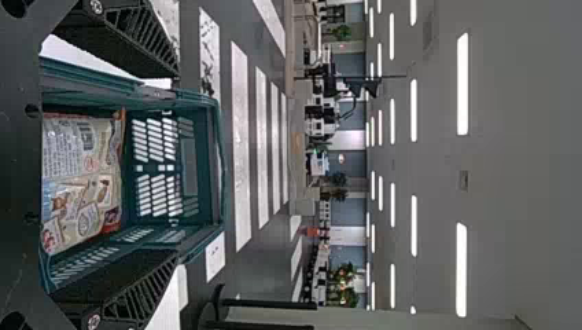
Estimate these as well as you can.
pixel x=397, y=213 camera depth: 7.9 m.
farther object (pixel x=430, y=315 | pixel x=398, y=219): Pixel x=398, y=219.
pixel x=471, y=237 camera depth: 3.6 m.
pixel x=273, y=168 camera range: 5.1 m.
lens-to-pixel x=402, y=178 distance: 7.3 m.
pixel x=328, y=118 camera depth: 9.9 m.
